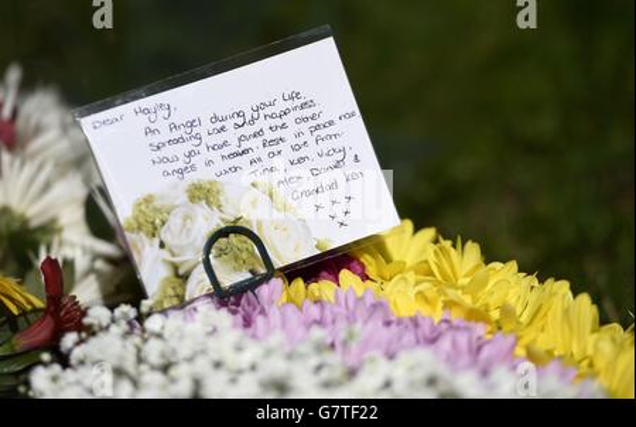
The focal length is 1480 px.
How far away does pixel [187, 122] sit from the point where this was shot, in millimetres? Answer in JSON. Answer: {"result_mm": 569}
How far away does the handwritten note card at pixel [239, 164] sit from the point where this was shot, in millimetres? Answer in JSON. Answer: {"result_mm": 569}
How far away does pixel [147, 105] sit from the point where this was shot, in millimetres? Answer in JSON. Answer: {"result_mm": 566}
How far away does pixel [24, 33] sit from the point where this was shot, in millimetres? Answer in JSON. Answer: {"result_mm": 841}
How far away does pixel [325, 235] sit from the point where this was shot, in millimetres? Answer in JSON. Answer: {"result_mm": 564}
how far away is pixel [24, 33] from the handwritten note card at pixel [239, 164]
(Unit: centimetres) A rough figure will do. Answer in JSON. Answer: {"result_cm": 32}
